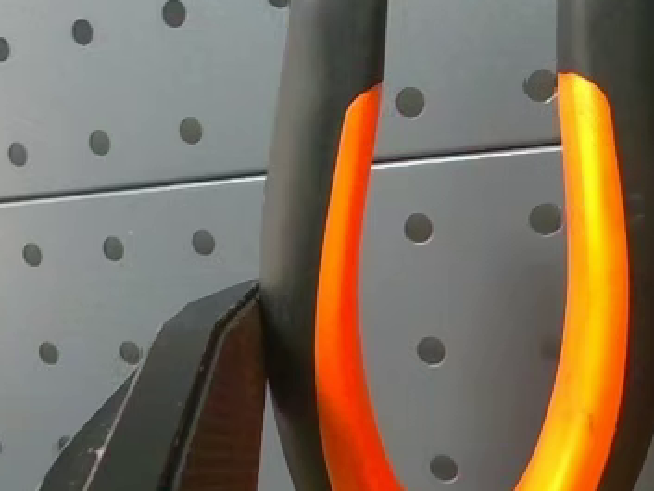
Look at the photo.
Q1. What is the distance between the camera and the pliers seen at 351,347? Report lengths in centimeters.
A1. 8.7 centimeters

Q2. what is the distance from camera to the point at 510,293 minus the distance to the point at 204,482
Report lengths in centimeters.
A2. 6.8 centimeters

Q3. Less than 8 centimeters from the camera: is that where the point at 517,375 is?
A3. no

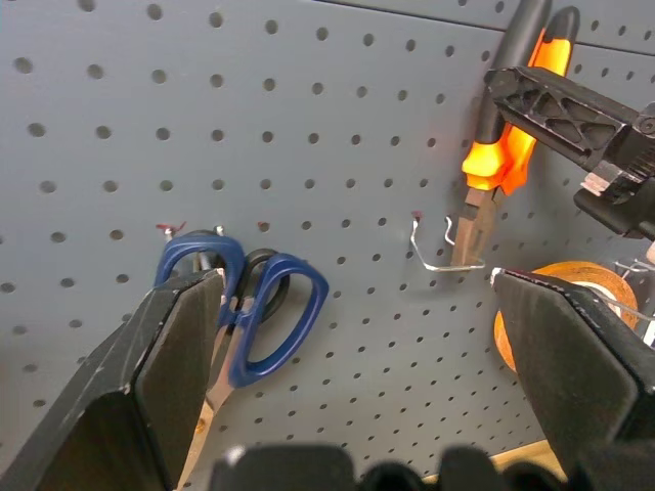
Q4. What is the distance between the camera and the point at 23,148? Report lengths in centimeters.
A4. 16.7 centimeters

Q5. what is the distance from camera to the point at 408,206 minus the distance to the point at 153,382
Report lengths in centimeters.
A5. 18.3 centimeters

Q6. Less than 29 centimeters from the camera: is that where the point at 178,150 is?
A6. yes

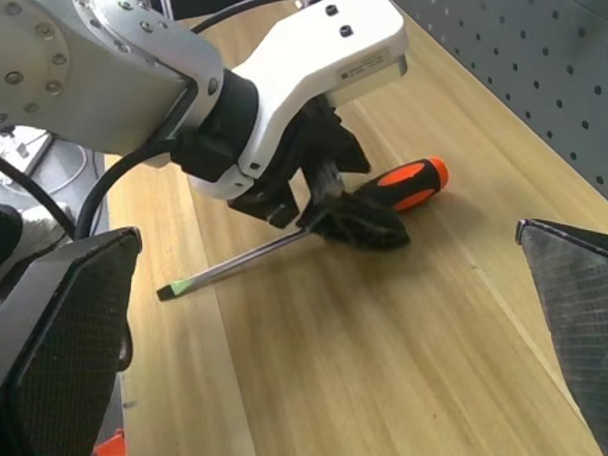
Q7. What is the distance between the camera and the screwdriver seen at 254,254? Report lengths in centimeters.
A7. 30.7 centimeters

Q8. what is the distance from camera to the point at 597,163 minus the distance to the point at 96,357
Report lengths in centimeters.
A8. 24.1 centimeters

Q9. Less than 10 centimeters from the camera: is that where the point at 347,221 is?
A9. no

